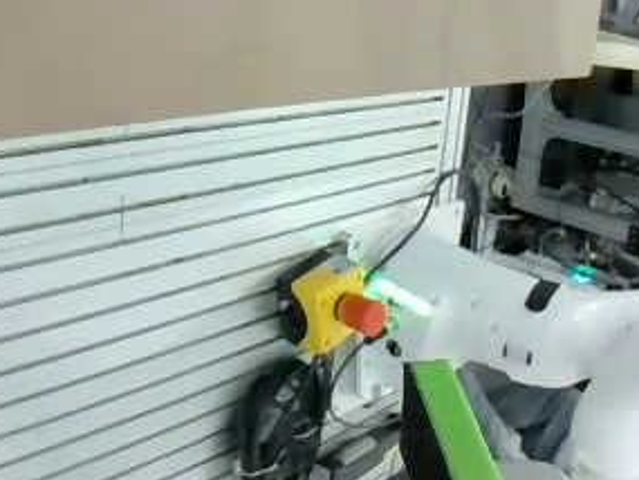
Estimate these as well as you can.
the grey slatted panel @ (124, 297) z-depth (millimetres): 692
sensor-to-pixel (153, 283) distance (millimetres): 712
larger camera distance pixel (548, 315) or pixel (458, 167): pixel (458, 167)
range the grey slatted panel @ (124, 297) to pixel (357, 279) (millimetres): 257
